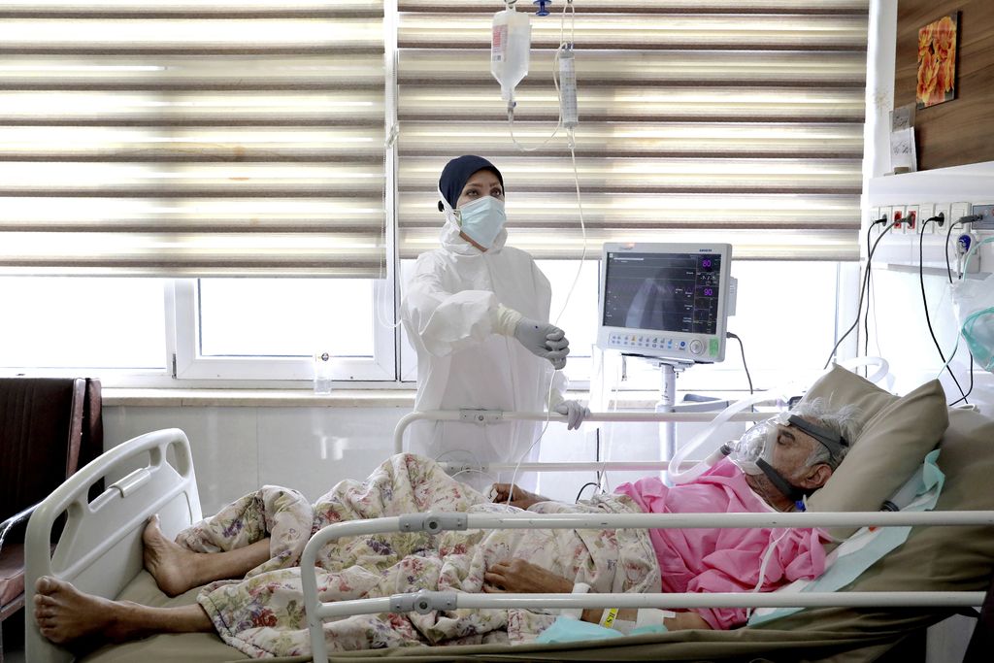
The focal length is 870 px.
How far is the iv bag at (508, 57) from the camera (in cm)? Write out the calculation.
Opposite edges: (513, 7), (510, 107)
Physical size ~ 30.8 cm
Size in pixels = sqrt((513 - 510)**2 + (107 - 7)**2) = 100 px
Depth = focal length * physical size / size in pixels = 870 * 30.8 / 100 = 268.0 cm
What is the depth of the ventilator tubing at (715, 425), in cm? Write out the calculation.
Opposite edges: (672, 484), (787, 385)
Physical size ~ 40.6 cm
Size in pixels = sqrt((787 - 672)**2 + (484 - 385)**2) = 152 px
Depth = focal length * physical size / size in pixels = 870 * 40.6 / 152 = 232.4 cm
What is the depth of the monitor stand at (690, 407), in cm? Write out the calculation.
Opposite edges: (669, 359), (669, 461)
Physical size ~ 30.9 cm
Size in pixels = 461 - 359 = 102 px
Depth = focal length * physical size / size in pixels = 870 * 30.9 / 102 = 263.6 cm
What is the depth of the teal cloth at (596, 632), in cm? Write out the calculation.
Opposite edges: (537, 636), (667, 630)
Physical size ~ 24.2 cm
Size in pixels = sqrt((667 - 537)**2 + (636 - 630)**2) = 130 px
Depth = focal length * physical size / size in pixels = 870 * 24.2 / 130 = 162.0 cm
